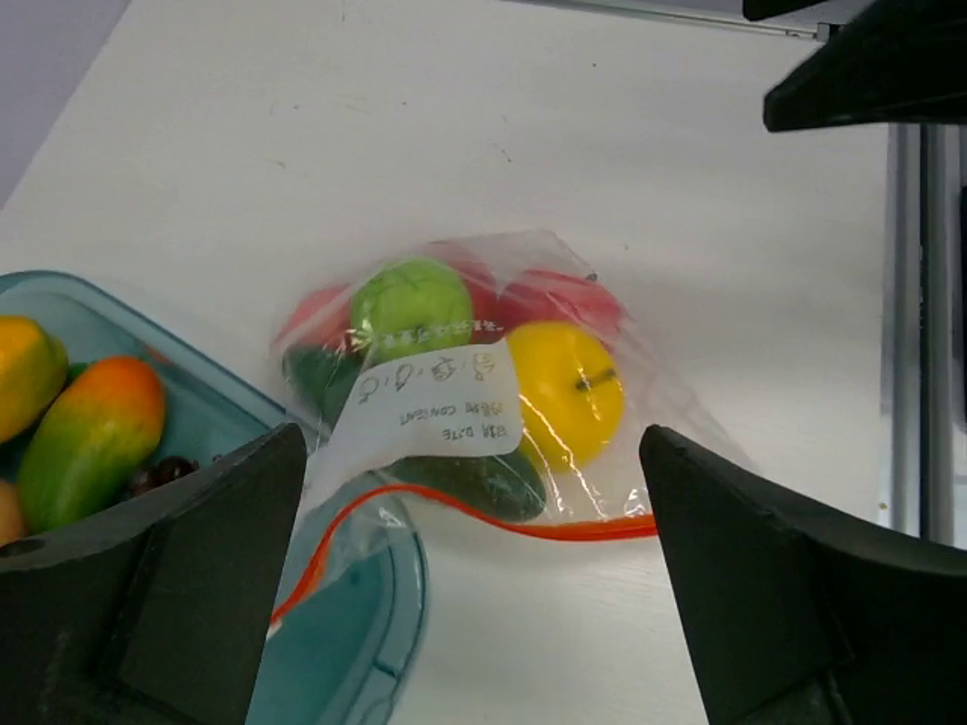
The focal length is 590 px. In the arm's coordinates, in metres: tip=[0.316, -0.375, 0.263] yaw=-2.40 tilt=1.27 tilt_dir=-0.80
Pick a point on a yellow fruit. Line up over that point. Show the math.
Yellow fruit: pixel (571, 396)
Going straight down, the gripper lands at: (505, 550)
Error right in the picture ≈ 0.036 m
Error up in the picture ≈ 0.063 m
Picture right, in the arm's axes = (cos(yaw), sin(yaw)) = (cos(-2.40), sin(-2.40)) = (-0.737, -0.675)
Picture up, in the arm's axes = (-sin(yaw), cos(yaw)) = (0.675, -0.737)
Move = error right * picture right + error up * picture up = 0.036 * (-0.737, -0.675) + 0.063 * (0.675, -0.737) = (0.016, -0.071) m
Target = tip + move = (0.316, -0.375) + (0.016, -0.071) = (0.332, -0.446) m
Length of the move = sqrt(0.016^2 + (-0.071)^2) = 0.073 m
Lined up to begin with (within 0.02 m)? 0.073 >= 0.02, so no
